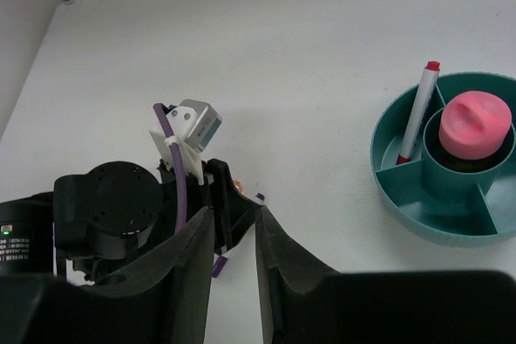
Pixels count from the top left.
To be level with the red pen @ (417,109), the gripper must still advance 162 mm.
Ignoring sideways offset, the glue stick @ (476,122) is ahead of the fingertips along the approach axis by 89 mm.
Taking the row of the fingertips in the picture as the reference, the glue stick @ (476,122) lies above it.
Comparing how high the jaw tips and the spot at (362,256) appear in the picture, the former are higher.
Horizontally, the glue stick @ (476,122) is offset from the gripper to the right.
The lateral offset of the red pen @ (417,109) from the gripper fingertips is 164 mm to the right.
